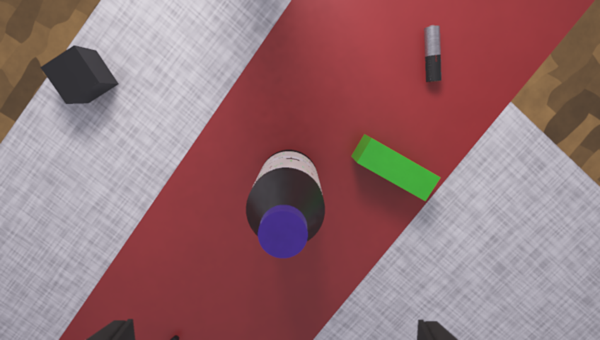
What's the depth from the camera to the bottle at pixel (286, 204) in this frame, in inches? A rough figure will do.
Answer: 9 inches.
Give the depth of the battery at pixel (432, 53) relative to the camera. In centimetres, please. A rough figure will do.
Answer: 35 centimetres.
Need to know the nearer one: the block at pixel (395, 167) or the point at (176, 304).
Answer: The block at pixel (395, 167).
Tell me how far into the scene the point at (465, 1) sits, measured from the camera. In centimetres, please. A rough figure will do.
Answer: 35 centimetres.
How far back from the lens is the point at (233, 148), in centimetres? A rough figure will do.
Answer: 38 centimetres.
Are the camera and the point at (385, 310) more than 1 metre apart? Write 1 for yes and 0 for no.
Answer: 0
